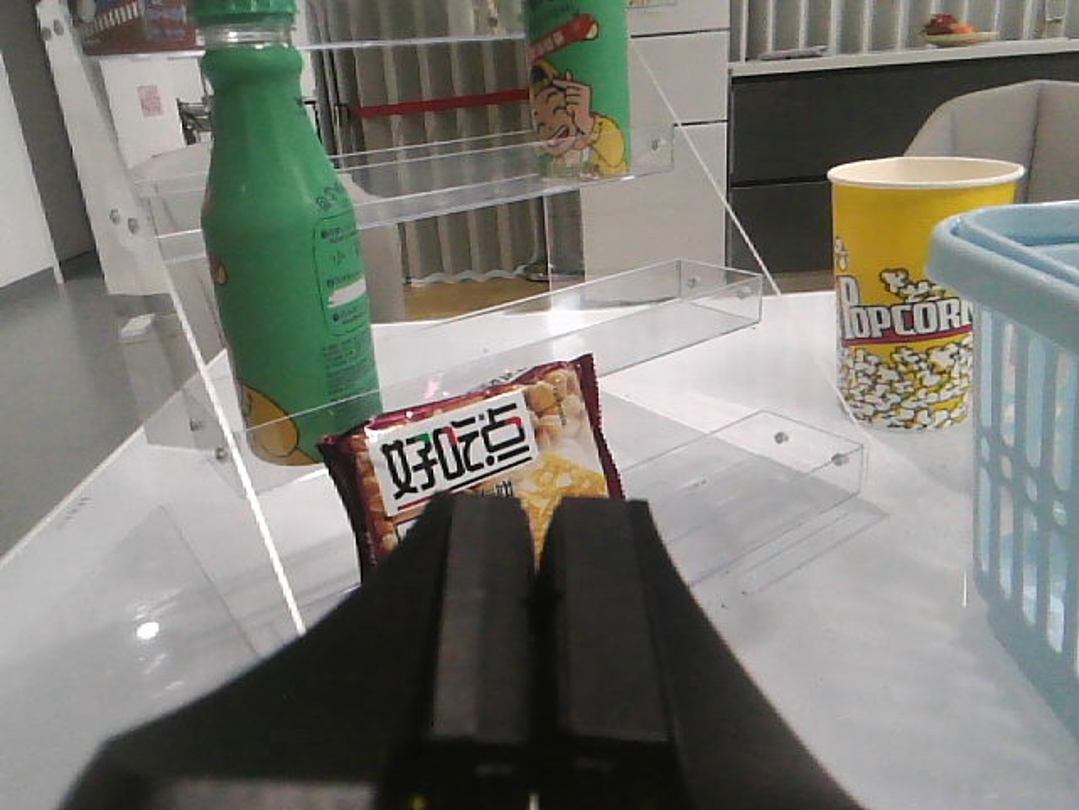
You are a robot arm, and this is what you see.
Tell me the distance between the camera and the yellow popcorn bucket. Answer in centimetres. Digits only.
56.0
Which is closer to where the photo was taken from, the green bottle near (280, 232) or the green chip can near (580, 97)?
green bottle
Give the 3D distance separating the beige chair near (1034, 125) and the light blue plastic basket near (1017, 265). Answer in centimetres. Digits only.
146.1
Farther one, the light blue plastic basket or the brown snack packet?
brown snack packet
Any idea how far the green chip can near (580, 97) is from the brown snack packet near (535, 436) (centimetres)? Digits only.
23.9
